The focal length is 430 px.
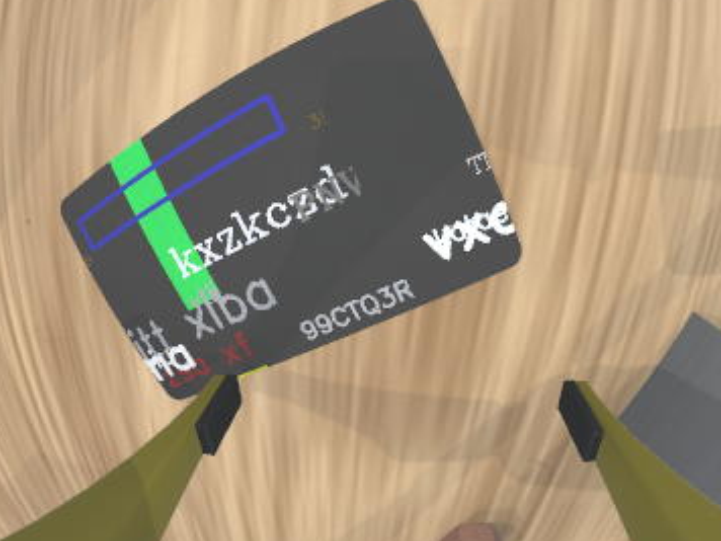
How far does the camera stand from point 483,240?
7.7cm

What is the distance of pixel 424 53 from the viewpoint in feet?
0.220

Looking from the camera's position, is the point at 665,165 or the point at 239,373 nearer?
the point at 665,165

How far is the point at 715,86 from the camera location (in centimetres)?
6.3

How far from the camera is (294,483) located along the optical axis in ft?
0.337

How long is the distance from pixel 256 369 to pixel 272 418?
0.046ft

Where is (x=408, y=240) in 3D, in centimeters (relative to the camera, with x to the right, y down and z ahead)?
(0.9, -0.6, 7.8)

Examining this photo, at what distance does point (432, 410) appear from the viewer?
3.61 inches

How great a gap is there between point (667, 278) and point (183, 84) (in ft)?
0.350

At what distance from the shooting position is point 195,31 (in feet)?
0.226

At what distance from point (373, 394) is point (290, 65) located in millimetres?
68

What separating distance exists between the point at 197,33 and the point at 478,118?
0.179 feet

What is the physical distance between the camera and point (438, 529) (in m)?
0.106

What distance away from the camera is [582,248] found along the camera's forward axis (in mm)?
77

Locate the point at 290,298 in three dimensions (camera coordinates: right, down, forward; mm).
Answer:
(-14, 6, 84)

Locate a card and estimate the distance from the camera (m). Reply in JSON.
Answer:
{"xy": [294, 203], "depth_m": 0.078}
